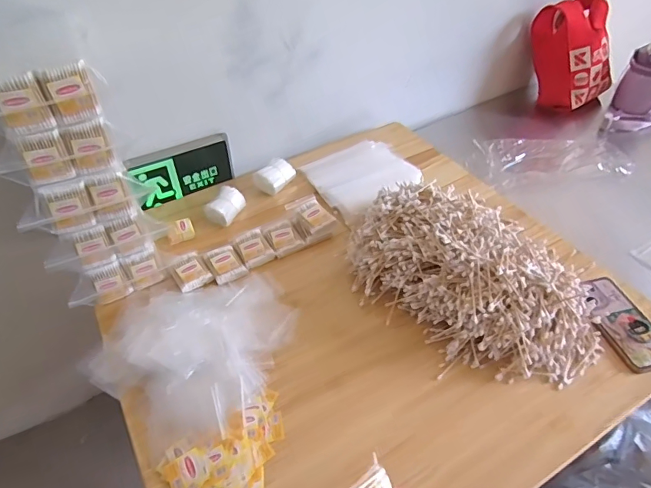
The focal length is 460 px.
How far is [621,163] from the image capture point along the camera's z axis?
3.471 ft

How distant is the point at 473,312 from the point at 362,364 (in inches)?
6.79

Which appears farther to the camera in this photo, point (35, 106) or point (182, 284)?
point (182, 284)

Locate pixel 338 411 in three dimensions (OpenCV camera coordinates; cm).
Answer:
(1.7, 22.7, 62.4)

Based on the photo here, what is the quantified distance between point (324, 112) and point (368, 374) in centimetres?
63.3

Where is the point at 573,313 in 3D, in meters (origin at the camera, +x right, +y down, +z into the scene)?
(0.340, 0.096, 0.632)

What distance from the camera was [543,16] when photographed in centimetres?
122.5

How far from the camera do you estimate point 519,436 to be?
593 millimetres

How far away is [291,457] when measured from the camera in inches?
22.99

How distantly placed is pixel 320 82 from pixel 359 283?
49.7cm

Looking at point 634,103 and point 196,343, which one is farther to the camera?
point 634,103

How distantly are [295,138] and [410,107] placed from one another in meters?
0.374

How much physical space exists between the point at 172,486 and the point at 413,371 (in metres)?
0.343

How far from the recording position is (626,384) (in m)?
0.628

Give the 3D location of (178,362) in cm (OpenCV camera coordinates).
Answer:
(-20.5, 16.5, 64.3)

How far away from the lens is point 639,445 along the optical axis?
2.941 feet

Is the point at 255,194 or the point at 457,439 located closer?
the point at 457,439

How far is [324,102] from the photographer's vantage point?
104.5cm

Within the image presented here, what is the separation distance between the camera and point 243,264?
2.618 ft

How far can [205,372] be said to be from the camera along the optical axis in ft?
2.097

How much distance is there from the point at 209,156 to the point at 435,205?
477 mm

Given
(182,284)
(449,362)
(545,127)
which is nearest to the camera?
(449,362)

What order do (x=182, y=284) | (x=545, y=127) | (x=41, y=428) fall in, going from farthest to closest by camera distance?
1. (x=545, y=127)
2. (x=41, y=428)
3. (x=182, y=284)
